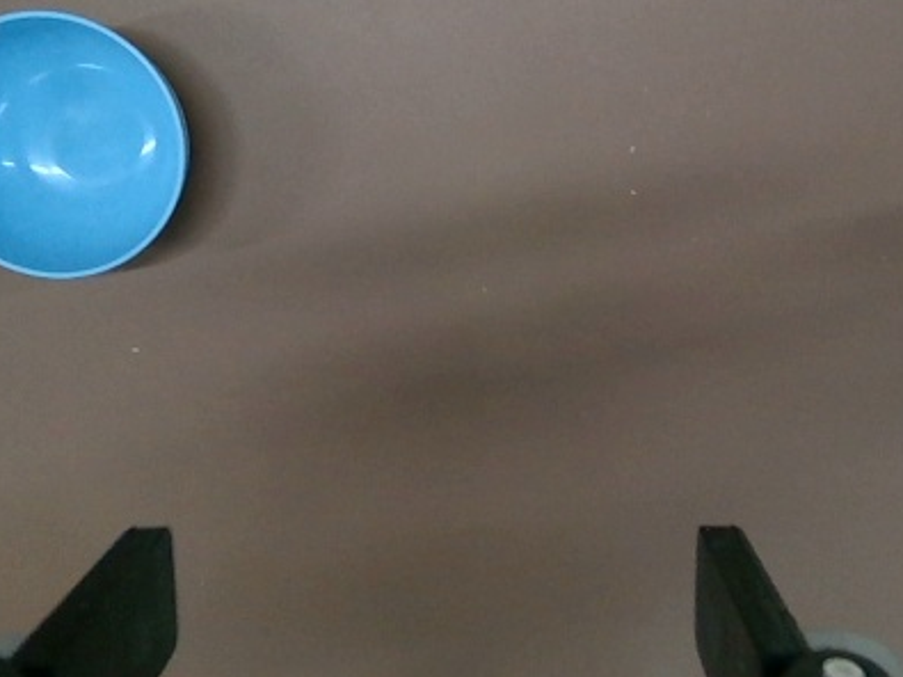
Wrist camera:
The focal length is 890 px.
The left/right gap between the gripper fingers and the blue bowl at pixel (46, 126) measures 23.2 cm to the left.
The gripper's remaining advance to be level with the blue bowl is 32.0 cm.
